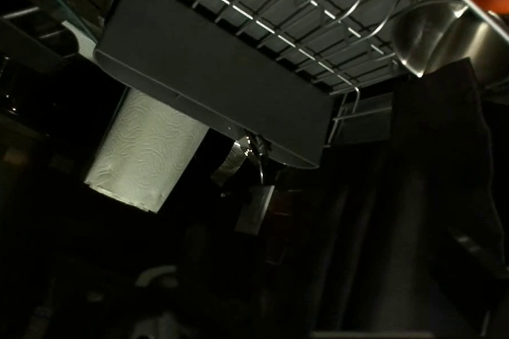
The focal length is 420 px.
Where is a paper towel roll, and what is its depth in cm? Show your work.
Pixel: (154, 138)
Endpoints: (107, 135), (181, 173)
Size in pixels = √((181 - 107)² + (173 - 135)²) = 83 px
Real size ≈ 12.9 cm
Depth = focal length · real size / size in pixels = 420 · 12.9 / 83 = 65.3 cm
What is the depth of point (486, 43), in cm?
30.0
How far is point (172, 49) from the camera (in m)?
0.473
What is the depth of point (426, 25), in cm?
33.3
